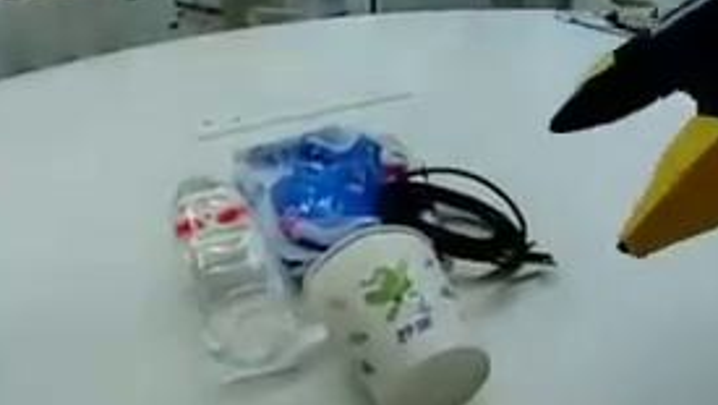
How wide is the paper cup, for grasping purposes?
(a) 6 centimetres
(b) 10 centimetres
a
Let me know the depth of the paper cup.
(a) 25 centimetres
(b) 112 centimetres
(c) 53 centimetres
a
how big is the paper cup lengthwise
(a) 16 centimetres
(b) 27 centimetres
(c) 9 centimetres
c
